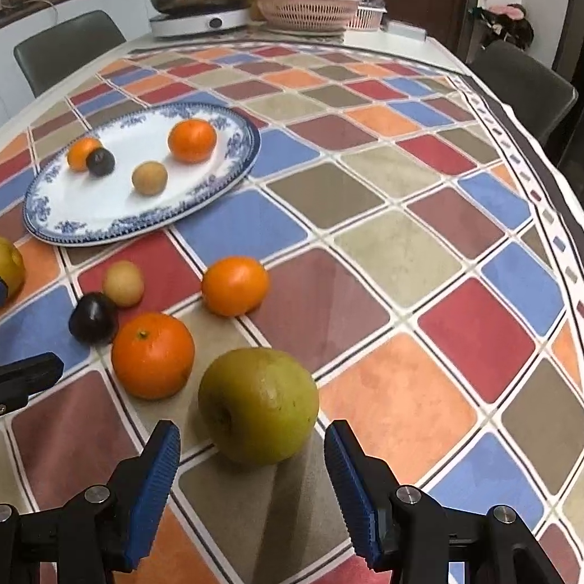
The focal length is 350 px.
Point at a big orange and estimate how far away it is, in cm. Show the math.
Pixel: (151, 355)
Edge pixels: (152, 312), (152, 399)
Apparent span = 399 - 312 = 87 px
Real span ≈ 3.9 cm
Distance = focal length × real span / apparent span = 350 × 3.9 / 87 = 15.7 cm
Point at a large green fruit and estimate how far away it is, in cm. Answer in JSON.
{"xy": [257, 398], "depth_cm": 11.8}
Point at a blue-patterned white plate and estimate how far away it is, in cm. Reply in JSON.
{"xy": [70, 208], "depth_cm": 24.0}
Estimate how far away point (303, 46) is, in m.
0.468
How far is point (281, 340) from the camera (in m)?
0.178
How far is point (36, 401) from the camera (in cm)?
16.6
